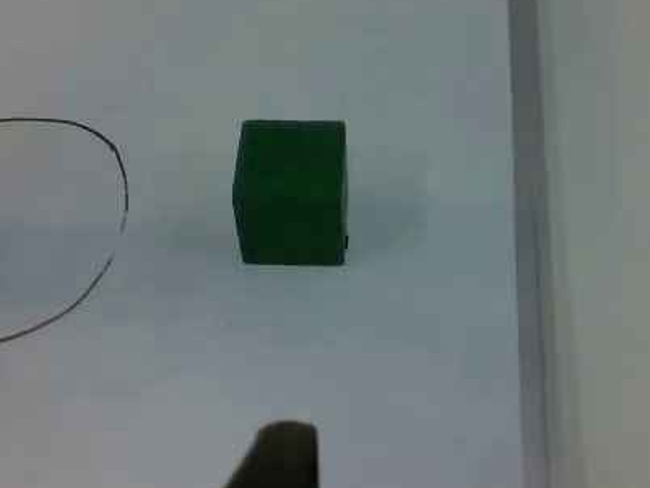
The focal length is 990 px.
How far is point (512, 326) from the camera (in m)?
0.442
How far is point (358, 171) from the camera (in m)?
0.507
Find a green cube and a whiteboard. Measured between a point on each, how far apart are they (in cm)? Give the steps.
Green cube: pixel (291, 163), depth ≈ 43.9 cm
Whiteboard: pixel (111, 420), depth ≈ 42.1 cm
Difference in the image plane ≈ 13.3 cm
Depth difference = 43.9 - 42.1 = 1.8 cm
Total distance = √(difference in the image plane² + depth difference²) = √(13.3² + 1.8²) = 13.4 cm
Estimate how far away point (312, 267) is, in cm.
46.8
